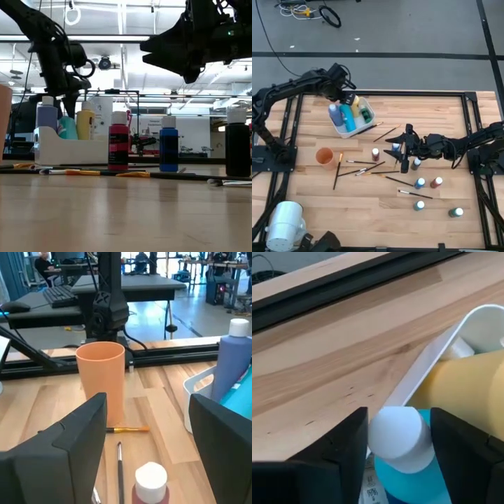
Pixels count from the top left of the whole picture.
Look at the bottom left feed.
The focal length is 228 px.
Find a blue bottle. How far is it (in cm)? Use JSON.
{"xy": [235, 357], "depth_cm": 33.7}
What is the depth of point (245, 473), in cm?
6.4
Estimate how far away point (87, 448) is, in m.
0.07
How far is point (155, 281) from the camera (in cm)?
99.5
